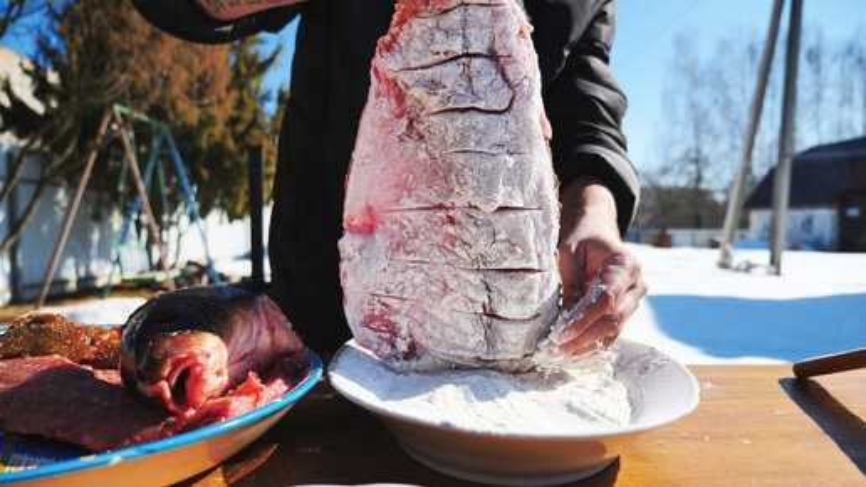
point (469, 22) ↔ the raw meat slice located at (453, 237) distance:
18.2 cm
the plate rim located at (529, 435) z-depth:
40.6 cm
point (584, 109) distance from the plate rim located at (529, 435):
46.1 cm
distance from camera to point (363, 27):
76.6 cm
